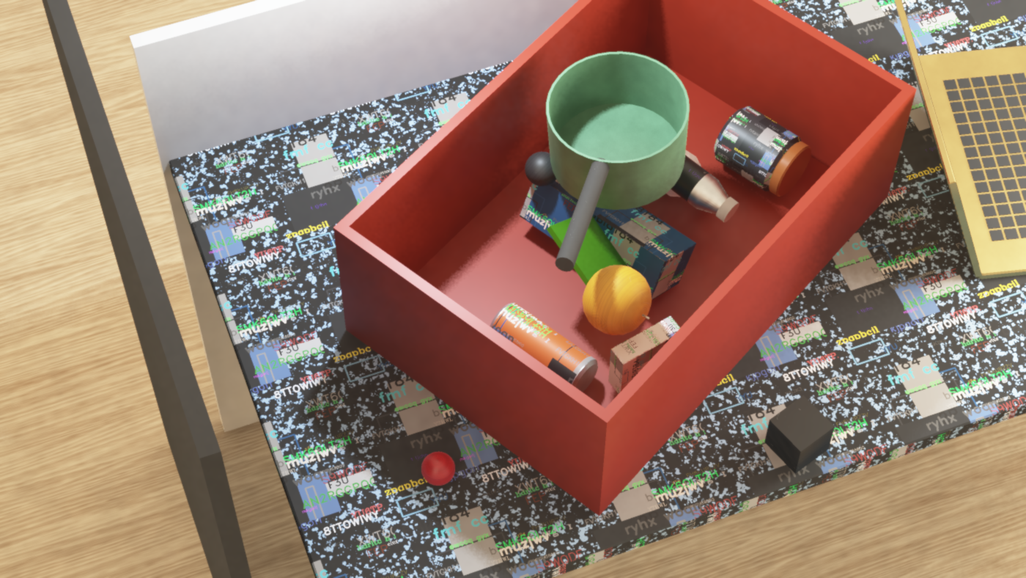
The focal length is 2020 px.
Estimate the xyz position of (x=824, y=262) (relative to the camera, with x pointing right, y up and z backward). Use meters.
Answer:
(0.393, 0.033, -2.549)

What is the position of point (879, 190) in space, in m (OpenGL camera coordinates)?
(0.464, 0.125, -2.563)

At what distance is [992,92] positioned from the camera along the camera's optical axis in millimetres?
2696

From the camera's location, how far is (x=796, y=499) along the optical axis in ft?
10.431

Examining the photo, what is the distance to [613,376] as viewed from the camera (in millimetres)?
2436

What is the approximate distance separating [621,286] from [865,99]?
1.366ft

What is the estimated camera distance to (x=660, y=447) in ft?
7.911

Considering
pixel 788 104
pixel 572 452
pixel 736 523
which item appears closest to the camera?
pixel 572 452

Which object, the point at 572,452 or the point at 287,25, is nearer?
the point at 572,452

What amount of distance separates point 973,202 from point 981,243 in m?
0.065

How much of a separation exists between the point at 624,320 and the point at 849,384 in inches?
12.45

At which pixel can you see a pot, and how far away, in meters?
(614, 136), 2.493 meters

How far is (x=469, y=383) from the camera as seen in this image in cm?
235.9

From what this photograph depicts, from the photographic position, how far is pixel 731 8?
8.372ft

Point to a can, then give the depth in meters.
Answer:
[546,345], 2.427 meters

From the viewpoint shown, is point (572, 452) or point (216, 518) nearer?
point (216, 518)

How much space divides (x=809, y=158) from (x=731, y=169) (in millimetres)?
100

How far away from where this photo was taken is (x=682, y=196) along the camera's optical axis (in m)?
2.529

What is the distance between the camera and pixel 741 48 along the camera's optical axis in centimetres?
259.4
